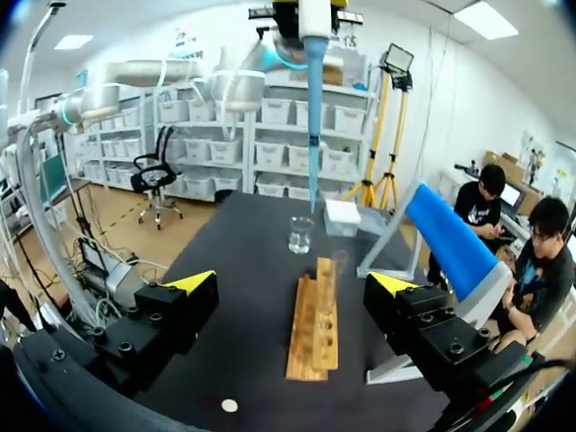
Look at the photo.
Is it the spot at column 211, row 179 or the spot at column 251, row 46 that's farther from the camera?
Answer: The spot at column 211, row 179.
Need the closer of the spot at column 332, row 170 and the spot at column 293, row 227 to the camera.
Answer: The spot at column 293, row 227.
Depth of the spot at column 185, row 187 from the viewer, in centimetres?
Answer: About 220cm.
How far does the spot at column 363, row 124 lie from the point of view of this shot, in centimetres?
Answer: About 191cm.
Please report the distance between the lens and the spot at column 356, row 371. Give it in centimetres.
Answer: About 28cm.
